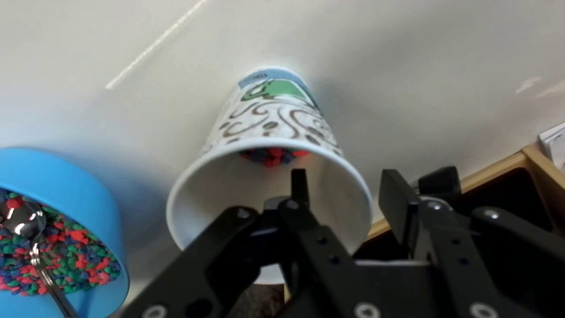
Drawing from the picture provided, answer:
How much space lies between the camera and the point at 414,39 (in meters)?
0.208

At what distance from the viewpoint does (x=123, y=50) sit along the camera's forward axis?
8.12 inches

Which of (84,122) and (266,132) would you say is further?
(84,122)

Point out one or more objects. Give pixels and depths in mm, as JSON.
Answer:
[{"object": "cereal", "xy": [271, 156], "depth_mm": 235}, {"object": "spoon", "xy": [24, 223], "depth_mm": 240}]

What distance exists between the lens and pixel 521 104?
238 millimetres

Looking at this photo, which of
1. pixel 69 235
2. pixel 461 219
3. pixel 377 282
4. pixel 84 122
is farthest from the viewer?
pixel 69 235

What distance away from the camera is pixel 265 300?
317 mm

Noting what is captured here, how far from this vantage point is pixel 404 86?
22.7cm

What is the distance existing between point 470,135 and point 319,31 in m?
0.146

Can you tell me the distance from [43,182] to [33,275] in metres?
0.126

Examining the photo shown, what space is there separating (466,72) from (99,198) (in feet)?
0.917

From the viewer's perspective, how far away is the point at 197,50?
20.8cm

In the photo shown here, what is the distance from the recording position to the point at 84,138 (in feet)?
0.800

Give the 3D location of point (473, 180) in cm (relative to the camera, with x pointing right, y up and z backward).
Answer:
(15.8, -1.7, -27.2)

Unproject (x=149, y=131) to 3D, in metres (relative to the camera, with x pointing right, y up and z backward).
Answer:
(-0.101, 0.021, -0.242)

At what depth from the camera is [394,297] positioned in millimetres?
83

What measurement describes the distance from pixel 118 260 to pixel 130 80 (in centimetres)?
12.3

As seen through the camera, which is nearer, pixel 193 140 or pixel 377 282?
pixel 377 282
